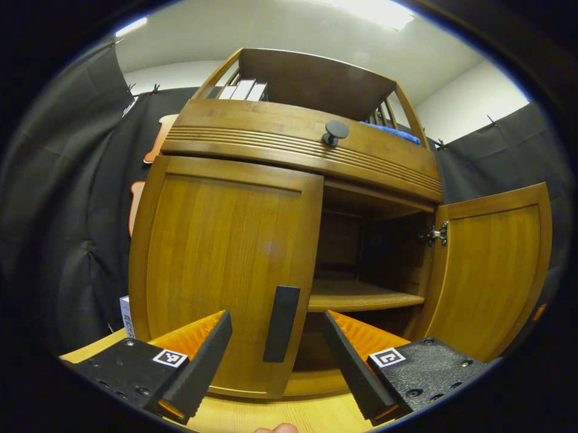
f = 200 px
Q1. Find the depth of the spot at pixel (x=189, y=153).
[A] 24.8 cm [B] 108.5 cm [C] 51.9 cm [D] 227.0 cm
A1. A

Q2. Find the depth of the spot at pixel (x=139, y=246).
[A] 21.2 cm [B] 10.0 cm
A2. A

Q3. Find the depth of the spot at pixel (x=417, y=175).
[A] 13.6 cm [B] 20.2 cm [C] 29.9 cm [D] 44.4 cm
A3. C

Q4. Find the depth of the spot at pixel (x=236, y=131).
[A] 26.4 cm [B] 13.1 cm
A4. A

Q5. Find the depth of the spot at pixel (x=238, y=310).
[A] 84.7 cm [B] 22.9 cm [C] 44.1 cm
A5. B

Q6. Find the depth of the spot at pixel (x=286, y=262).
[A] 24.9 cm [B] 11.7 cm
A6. A

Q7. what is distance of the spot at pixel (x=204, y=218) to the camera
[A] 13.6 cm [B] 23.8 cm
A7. B

